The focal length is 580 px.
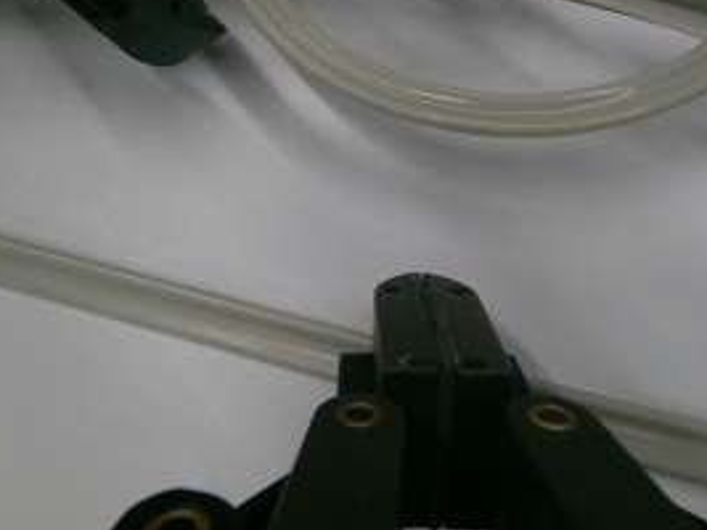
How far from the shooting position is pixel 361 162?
141 mm

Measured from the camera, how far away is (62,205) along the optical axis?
0.463 ft

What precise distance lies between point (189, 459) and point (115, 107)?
0.093 m

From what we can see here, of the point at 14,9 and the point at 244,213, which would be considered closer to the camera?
the point at 244,213

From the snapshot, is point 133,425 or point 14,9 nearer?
point 133,425

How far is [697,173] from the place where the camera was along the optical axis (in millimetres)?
134

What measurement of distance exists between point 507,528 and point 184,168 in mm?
111

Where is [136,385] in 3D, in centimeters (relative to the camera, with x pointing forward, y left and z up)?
(12.2, 4.6, -2.6)

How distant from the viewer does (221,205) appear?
13.8 centimetres

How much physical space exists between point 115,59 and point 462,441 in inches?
5.53

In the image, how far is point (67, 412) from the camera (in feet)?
0.394

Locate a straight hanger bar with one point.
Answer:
(104,290)

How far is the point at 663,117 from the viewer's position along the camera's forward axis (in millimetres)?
141

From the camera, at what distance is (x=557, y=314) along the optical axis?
0.122 meters

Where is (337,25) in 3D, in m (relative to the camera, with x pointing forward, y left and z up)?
(0.160, 0.004, 0.066)

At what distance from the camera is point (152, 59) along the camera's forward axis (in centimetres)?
14.4

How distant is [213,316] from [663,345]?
95 millimetres

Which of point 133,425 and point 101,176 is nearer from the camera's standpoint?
point 133,425
